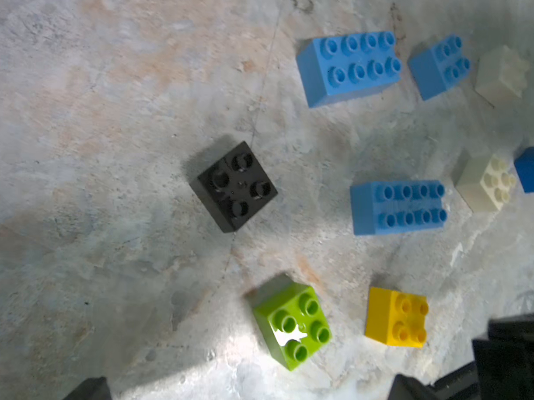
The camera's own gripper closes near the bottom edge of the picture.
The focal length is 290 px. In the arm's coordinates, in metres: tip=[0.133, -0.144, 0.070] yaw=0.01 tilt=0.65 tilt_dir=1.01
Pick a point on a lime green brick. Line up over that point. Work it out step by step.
Lime green brick: pixel (292, 327)
Spot straight below the gripper: (200, 334)
Offset right in the picture ≈ 0.042 m
Offset up in the picture ≈ 0.005 m
Picture right, in the arm's axes = (cos(yaw), sin(yaw)) = (cos(0.01), sin(0.01)) = (1.000, 0.010)
Picture up, in the arm's axes = (-sin(yaw), cos(yaw)) = (-0.010, 1.000)
Move = offset right × picture right + offset up × picture up = 0.042 × (1.000, 0.010) + 0.005 × (-0.010, 1.000) = (0.042, 0.005) m
Goal = tip + move = (0.133, -0.144) + (0.042, 0.005) = (0.175, -0.139) m
Distance to move = √(0.042² + 0.005²) = 0.042 m
Already lined up (within 0.02 m)? 0.042 ≥ 0.02, so no
